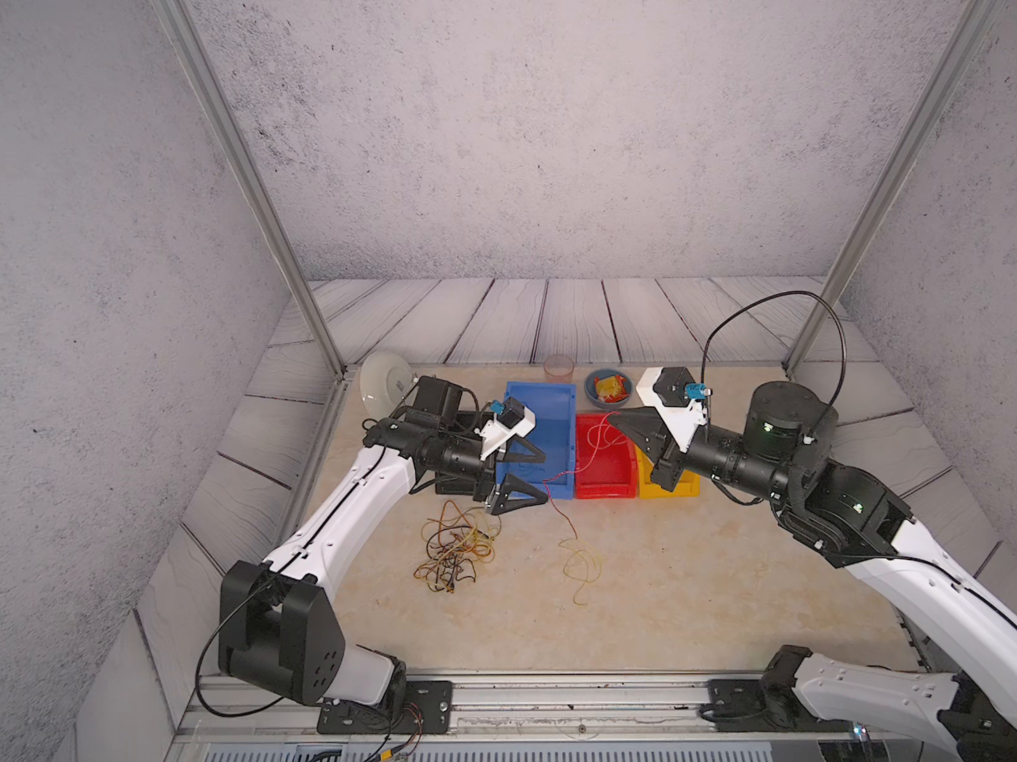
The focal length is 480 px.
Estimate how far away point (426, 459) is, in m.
0.592
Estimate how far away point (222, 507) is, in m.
0.826
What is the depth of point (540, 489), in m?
0.678
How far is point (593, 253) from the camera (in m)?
1.030
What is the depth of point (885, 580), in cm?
41.6
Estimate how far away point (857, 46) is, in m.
0.760
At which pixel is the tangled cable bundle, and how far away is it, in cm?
(455, 543), 90.4 cm
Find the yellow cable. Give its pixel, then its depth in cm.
(599, 535), 94.8 cm
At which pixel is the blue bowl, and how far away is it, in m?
(614, 388), 1.136 m
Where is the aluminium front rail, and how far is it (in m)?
(524, 715), 0.745 m
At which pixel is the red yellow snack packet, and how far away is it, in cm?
(614, 387), 113.6 cm
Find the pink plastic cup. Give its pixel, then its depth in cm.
(557, 369), 114.7 cm
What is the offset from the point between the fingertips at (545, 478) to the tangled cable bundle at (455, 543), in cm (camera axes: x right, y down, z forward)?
-16.7, 15.4, 19.1
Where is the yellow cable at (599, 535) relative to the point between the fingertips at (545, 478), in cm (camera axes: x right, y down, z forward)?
10.9, 15.1, 23.5
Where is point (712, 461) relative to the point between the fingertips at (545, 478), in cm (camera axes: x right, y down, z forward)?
16.9, -5.2, -21.7
